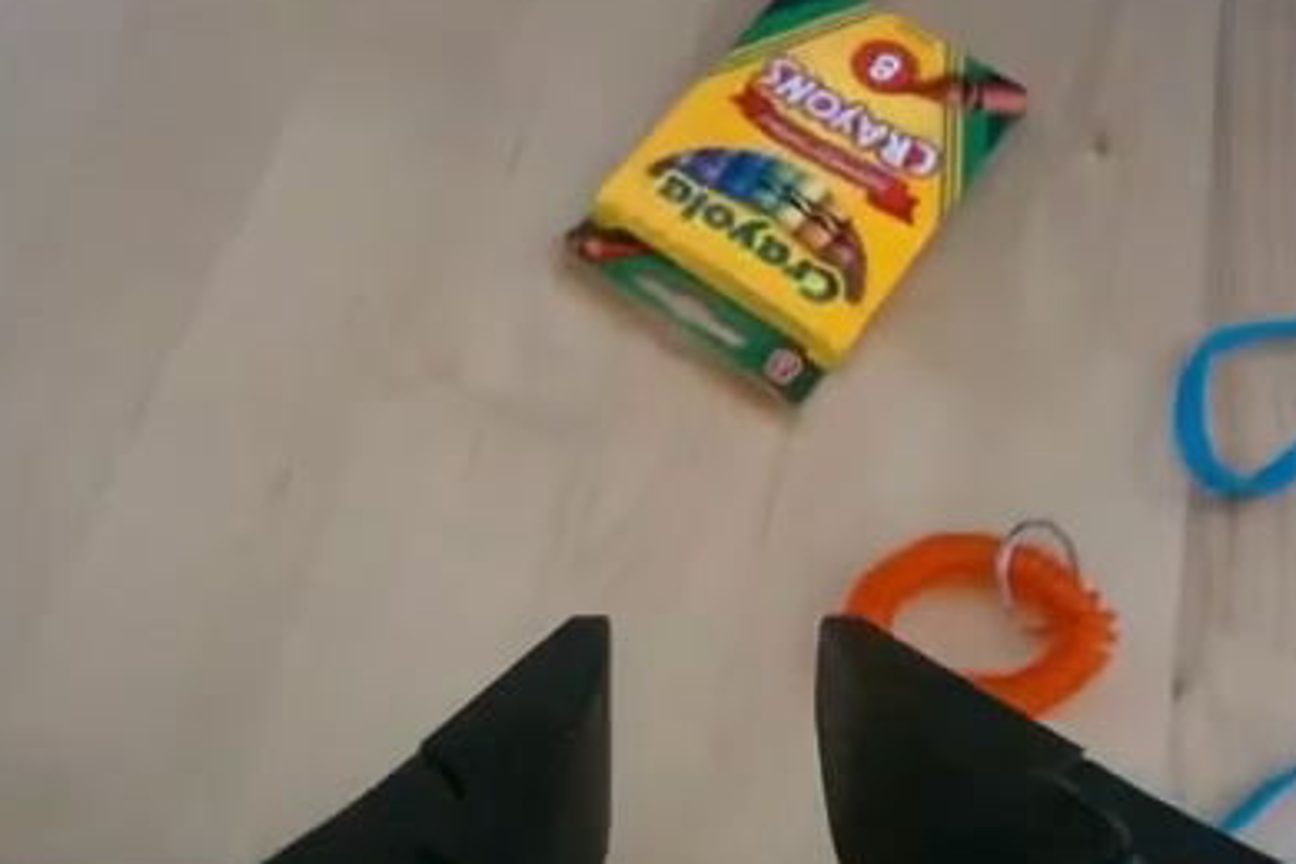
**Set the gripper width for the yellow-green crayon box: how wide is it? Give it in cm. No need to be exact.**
7 cm

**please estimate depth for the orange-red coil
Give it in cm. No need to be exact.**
24 cm

